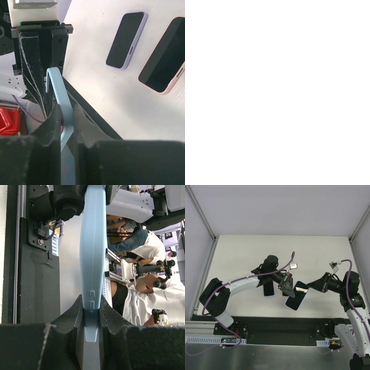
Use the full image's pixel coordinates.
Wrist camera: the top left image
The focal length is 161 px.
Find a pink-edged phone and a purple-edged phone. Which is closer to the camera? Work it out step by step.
Pink-edged phone: at (169, 55), depth ≈ 31.2 cm
Purple-edged phone: at (126, 39), depth ≈ 40.9 cm
Depths: 31.2 < 40.9
Closer: pink-edged phone
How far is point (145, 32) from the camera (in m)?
0.379
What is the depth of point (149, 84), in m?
0.333
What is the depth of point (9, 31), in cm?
27.6
